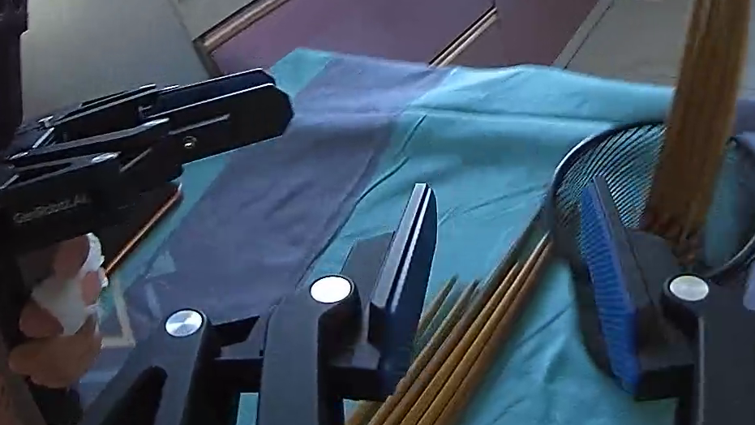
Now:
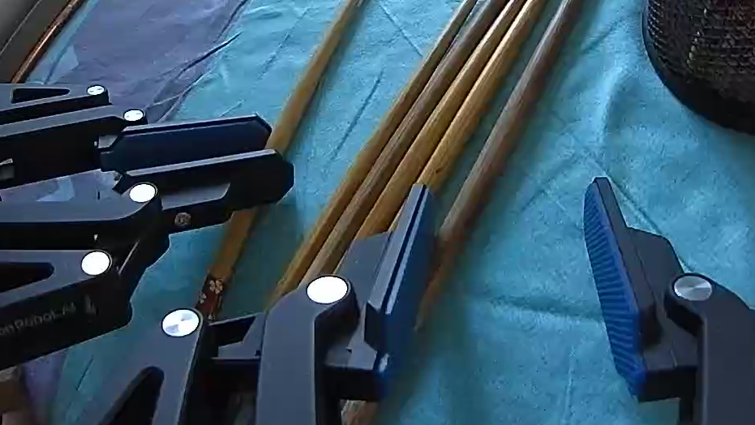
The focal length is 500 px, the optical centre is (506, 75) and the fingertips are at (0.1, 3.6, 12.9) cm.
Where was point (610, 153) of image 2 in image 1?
[545, 394]
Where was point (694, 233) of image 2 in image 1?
out of view
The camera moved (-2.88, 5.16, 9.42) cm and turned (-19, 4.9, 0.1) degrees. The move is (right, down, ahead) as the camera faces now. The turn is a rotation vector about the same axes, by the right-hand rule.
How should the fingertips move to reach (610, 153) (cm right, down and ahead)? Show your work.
In image 1: (545, 394)
Lens distortion: large, but it mostly cancels out here
With the camera's turn undone = (545, 394) rotated by (19, -4.9, -0.1) degrees = (500, 195)
Parallax in x = 500 - 610 = -110 px
Pixels from centre = 500 - 506 = -6 px
Depth = (focal length * move right - pixels from centre * move ahead) / parallax = (500 * (-2.88) - (-6) * 9.42) / (-110) = (-1440 - (-56.52)) / (-110) = -1383.48 / (-110) = 12.6 cm
Right of the camera = (x - centre x) * depth / focal length = (610 - 506) * 12.6 / 500 = 2.6 cm
Down from the camera = (y - centre y) * depth / focal length = (153 - 75) * 12.6 / 500 = 2.0 cm
From the fingertips = (right, down, depth) - fingertips = (2.6, 2.0, 12.6) - (0.1, 3.6, 12.9) = (2.5, -1.6, -0.3) cm
Between the fingers? maybe
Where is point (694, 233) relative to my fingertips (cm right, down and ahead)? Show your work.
In image 1: out of view, so can't triangulate
Depth ≈ 11.5 cm
Right of the camera ≈ 4.7 cm
Down from the camera ≈ 4.0 cm
From the fingertips = (right, down, depth) - fingertips = (4.7, 4.0, 11.5) - (0.1, 3.6, 12.9) = (4.6, 0.4, -1.4) cm
Between the fingers? maybe
